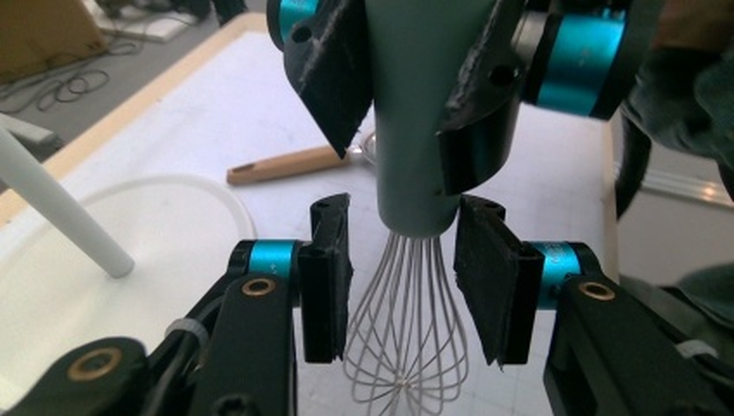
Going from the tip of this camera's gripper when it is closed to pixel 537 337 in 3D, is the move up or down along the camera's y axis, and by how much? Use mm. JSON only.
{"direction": "down", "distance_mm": 79}

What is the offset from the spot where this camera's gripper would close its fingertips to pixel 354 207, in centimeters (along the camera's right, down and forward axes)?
(-2.1, -0.8, 22.2)

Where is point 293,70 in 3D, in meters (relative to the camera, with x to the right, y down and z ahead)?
(-0.013, -0.024, 0.065)

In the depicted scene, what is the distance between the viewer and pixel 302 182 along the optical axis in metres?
0.36

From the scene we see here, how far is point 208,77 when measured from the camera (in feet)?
1.62

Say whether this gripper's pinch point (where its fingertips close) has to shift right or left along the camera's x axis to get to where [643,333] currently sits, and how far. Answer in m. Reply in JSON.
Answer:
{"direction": "right", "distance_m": 0.031}

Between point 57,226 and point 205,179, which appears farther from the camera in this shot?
point 205,179

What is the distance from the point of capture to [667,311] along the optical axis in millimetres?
339

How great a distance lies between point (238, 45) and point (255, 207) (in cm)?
32.5

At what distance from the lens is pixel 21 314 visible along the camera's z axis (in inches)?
10.77

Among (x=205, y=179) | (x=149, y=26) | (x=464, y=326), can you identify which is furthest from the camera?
(x=149, y=26)

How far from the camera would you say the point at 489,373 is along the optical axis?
24.0cm

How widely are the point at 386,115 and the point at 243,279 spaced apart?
42 mm

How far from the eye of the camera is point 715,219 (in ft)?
3.37

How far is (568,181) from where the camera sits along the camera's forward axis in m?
0.34

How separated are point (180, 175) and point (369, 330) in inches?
9.34

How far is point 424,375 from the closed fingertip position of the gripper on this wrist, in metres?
0.16

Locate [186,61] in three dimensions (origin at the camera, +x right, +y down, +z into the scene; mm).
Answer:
(-256, -206, 528)

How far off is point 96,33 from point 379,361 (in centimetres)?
230.9

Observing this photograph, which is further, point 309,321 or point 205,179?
point 205,179

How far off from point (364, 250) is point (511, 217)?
0.424 feet

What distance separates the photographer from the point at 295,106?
1.443 feet

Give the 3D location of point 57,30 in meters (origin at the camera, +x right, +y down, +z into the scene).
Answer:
(-1.447, -0.829, 1.746)

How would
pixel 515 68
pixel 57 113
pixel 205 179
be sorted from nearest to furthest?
pixel 515 68 < pixel 205 179 < pixel 57 113

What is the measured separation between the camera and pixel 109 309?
0.27 meters

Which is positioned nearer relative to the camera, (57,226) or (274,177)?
(57,226)

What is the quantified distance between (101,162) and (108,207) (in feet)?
0.29
